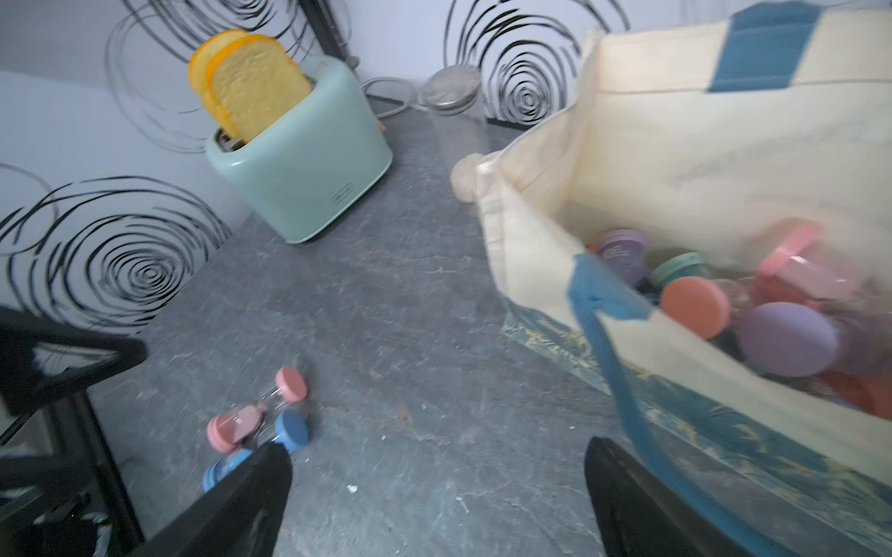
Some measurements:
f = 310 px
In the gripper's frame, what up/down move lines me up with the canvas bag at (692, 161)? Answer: 5.8 cm up
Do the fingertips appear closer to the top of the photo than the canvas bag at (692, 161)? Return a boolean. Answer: False
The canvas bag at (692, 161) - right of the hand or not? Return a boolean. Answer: True
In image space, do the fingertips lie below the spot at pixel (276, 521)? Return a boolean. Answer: False
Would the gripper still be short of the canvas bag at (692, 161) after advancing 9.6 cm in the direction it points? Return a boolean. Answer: True
